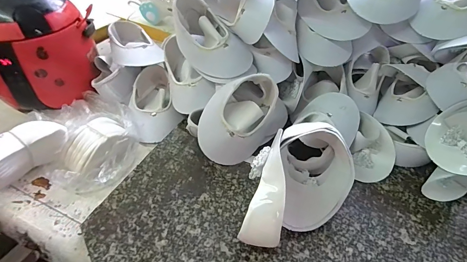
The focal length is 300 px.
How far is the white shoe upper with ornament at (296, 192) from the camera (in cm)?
41.8
